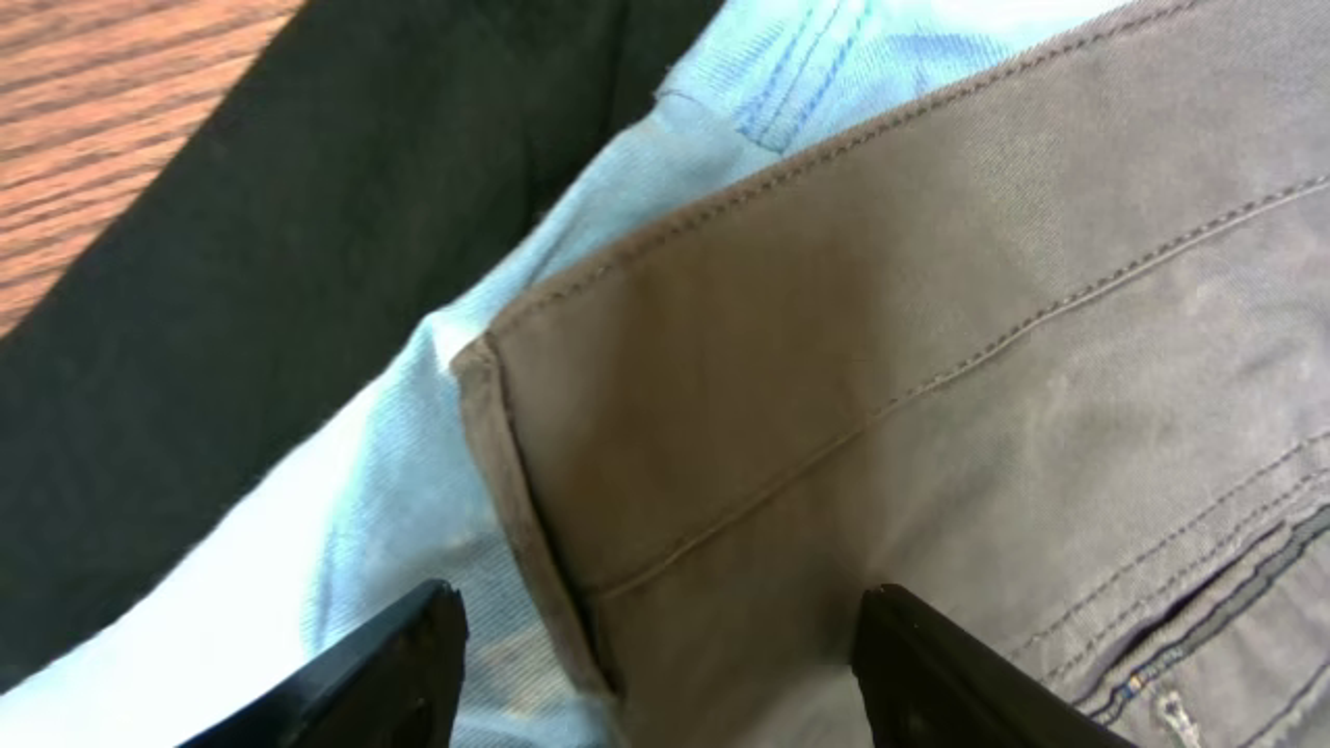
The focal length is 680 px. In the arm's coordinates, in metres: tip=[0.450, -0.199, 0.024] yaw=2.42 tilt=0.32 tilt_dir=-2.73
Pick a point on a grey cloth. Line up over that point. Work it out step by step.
Grey cloth: at (940, 372)
Spot straight below the gripper: (657, 618)
Gap right in the image ≈ 0.040 m
Gap up in the image ≈ 0.034 m
Image right, in the arm's axes = (cos(yaw), sin(yaw)) = (cos(2.42), sin(2.42)) = (-0.751, 0.661)
Image up, in the arm's axes = (-sin(yaw), cos(yaw)) = (-0.661, -0.751)
Move = gap right × image right + gap up × image up = 0.040 × (-0.751, 0.661) + 0.034 × (-0.661, -0.751) = (-0.053, 0.001) m
Target = tip + move = (0.450, -0.199) + (-0.053, 0.001) = (0.397, -0.198) m
Length of the move = √((-0.053)² + 0.001²) = 0.053 m
Lined up before moving (within 0.02 m)? 0.053 ≥ 0.02, so no
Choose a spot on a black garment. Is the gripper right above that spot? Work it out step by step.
Black garment: at (418, 115)
Spot straight below the gripper: (657, 618)
Gap right in the image ≈ -0.035 m
Gap up in the image ≈ 0.073 m
Image right, in the arm's axes = (cos(yaw), sin(yaw)) = (cos(2.42), sin(2.42)) = (-0.751, 0.661)
Image up, in the arm's axes = (-sin(yaw), cos(yaw)) = (-0.661, -0.751)
Move = gap right × image right + gap up × image up = -0.035 × (-0.751, 0.661) + 0.073 × (-0.661, -0.751) = (-0.022, -0.078) m
Target = tip + move = (0.450, -0.199) + (-0.022, -0.078) = (0.428, -0.277) m
Length of the move = √((-0.022)² + (-0.078)²) = 0.081 m
Lined up (within 0.02 m)? 0.081 ≥ 0.02, so no
